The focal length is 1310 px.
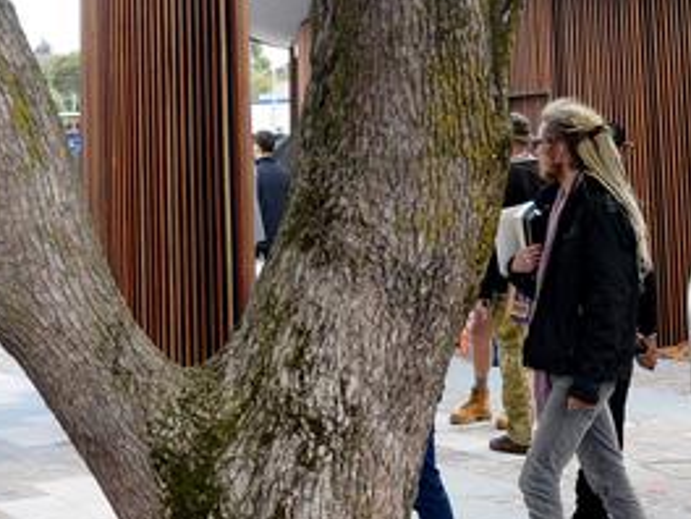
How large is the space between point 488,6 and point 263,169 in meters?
5.84

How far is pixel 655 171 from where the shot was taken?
40.6 ft

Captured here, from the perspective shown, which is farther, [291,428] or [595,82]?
[595,82]

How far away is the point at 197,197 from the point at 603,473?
356 centimetres

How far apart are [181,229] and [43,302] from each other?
442 centimetres

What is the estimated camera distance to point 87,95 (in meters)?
7.94

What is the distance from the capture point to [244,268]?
24.5 ft

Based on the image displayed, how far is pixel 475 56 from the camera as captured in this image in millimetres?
2999

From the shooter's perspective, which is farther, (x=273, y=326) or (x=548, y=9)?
(x=548, y=9)

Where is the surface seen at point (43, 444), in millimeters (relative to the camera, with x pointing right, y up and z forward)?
(-1903, -1162, 8679)

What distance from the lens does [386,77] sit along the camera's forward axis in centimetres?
295

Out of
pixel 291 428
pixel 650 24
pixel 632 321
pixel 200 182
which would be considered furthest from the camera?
pixel 650 24

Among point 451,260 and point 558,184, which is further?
point 558,184

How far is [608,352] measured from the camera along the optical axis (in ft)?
13.8

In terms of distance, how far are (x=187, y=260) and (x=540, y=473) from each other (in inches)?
138

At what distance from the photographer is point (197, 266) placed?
745 centimetres

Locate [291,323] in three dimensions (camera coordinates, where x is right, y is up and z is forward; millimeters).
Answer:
(-119, -144, 3010)

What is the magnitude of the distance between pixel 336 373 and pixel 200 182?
4.60 m

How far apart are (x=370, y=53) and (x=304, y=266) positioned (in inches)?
19.9

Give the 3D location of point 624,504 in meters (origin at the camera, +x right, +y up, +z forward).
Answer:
(0.95, -0.83, 4.44)

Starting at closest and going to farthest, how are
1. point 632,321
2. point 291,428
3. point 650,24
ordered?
point 291,428 < point 632,321 < point 650,24

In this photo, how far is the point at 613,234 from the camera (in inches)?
173

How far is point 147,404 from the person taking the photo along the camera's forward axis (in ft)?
10.2
